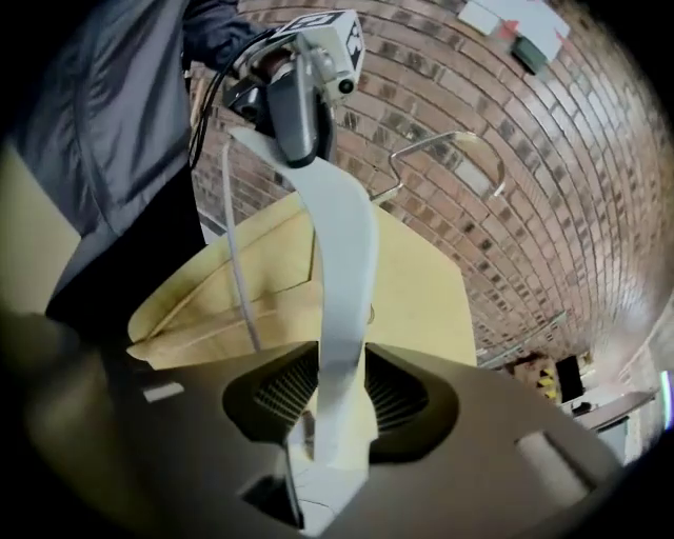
depth of pixel (325,322)
Give it in millimetres.

92

is pixel (449,154) closer than 200 millimeters to the camera
(Y/N)

N

Calculate the distance from pixel (268,298) to pixel (391,231). Give it in millimetres.

387

Pixel (391,231) and pixel (419,339): which one is nearer to the camera?

pixel (419,339)

What is the depth value of pixel (268,298) in millimetres?

194

